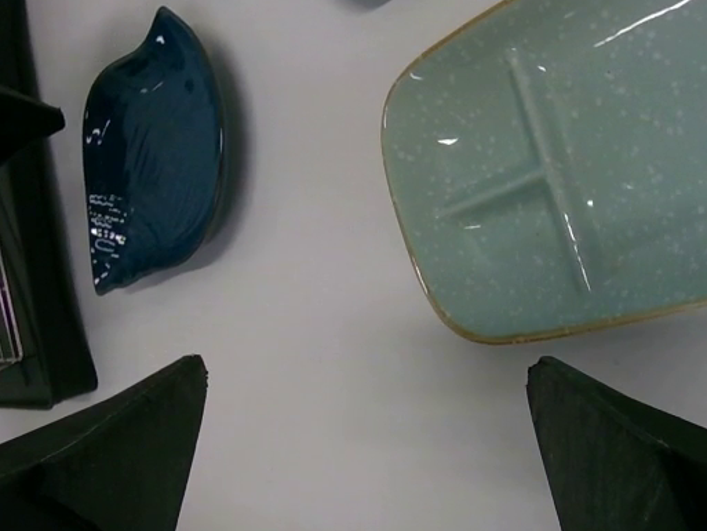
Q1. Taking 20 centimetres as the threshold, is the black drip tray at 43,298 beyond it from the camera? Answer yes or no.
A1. Yes

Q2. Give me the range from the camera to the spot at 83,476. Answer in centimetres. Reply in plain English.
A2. The z-distance from the camera to the spot at 83,476 is 8.6 centimetres.

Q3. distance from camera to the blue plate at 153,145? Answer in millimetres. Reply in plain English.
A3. Along the camera's viewing axis, the blue plate at 153,145 is 394 millimetres out.

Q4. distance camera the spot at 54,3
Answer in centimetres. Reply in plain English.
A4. Relative to the camera, the spot at 54,3 sits at a depth of 48.7 centimetres.

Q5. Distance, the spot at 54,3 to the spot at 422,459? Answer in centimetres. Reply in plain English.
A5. The real-world distance between the spot at 54,3 and the spot at 422,459 is approximately 48.7 centimetres.

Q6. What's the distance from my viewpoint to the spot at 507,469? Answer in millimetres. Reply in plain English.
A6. The camera is separated from the spot at 507,469 by 260 millimetres.

